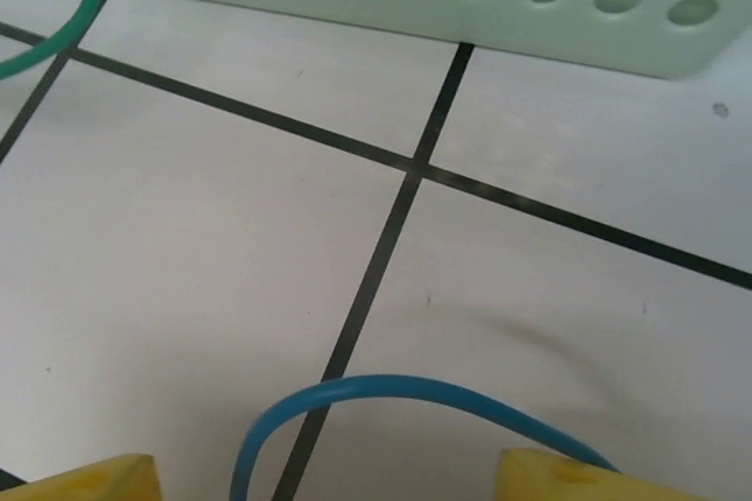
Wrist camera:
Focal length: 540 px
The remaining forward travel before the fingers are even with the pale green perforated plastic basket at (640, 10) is 5.7 centimeters.
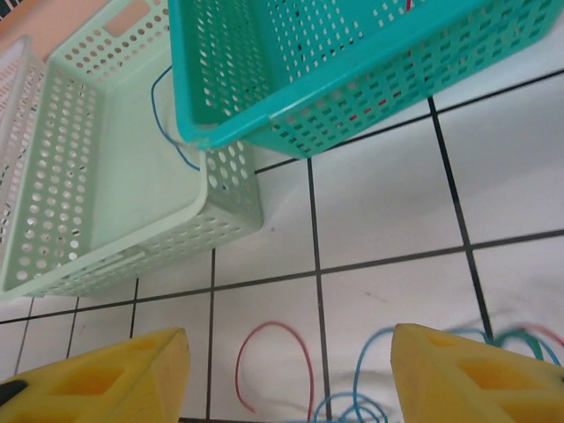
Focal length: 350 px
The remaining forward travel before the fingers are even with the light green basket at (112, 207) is 30.4 centimeters.
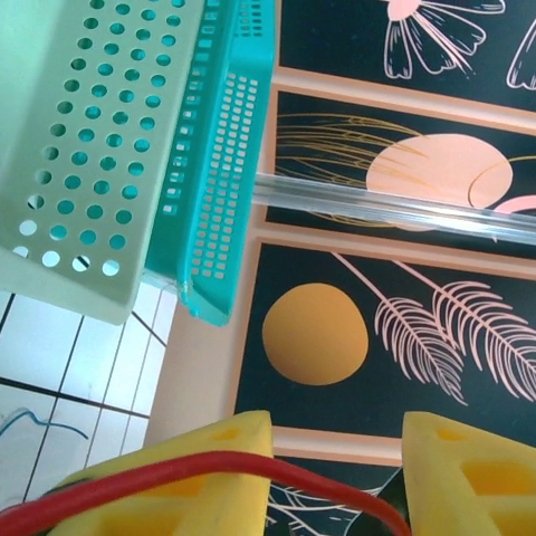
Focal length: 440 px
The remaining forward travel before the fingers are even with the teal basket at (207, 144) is 19.8 centimeters.
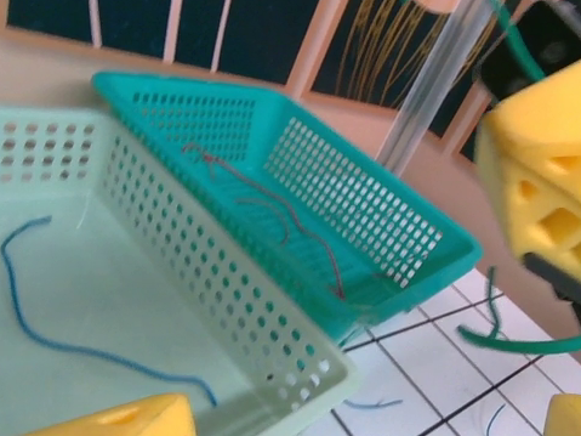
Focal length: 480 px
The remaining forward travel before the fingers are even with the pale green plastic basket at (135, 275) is 27.5 centimeters.
